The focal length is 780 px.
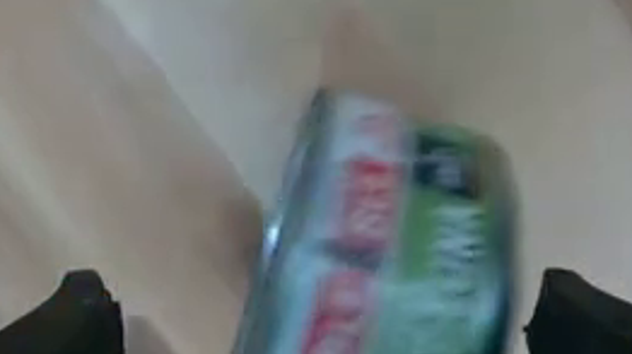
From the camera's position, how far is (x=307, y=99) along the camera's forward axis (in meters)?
0.171

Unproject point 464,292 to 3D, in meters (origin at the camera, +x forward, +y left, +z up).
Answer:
(0.105, -0.019, -0.015)

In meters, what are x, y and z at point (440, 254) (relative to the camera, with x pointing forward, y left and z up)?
(0.106, -0.016, -0.010)

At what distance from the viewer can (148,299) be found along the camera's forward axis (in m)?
0.191

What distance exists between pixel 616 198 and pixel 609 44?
0.114ft

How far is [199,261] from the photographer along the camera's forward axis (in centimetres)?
18.6

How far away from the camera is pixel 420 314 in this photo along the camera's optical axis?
0.104 metres

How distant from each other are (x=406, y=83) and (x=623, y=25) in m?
0.044

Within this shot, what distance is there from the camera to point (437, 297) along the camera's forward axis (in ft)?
0.342

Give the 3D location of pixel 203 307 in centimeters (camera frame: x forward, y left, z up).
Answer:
(19.1, 2.8, -3.2)

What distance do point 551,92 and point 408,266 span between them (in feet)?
0.260

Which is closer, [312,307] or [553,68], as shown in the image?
[312,307]

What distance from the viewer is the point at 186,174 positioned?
0.584 feet

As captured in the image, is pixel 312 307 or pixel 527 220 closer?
pixel 312 307

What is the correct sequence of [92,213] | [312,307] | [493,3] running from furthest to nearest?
1. [92,213]
2. [493,3]
3. [312,307]

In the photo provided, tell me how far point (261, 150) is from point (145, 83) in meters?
0.030

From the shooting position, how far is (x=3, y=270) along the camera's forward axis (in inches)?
7.46

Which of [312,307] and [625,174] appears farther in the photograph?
[625,174]

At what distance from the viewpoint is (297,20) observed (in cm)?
16.4

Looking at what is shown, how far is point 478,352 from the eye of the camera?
10.5 centimetres

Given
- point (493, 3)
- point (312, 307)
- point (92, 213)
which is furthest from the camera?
point (92, 213)

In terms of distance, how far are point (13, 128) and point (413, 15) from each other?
93 millimetres
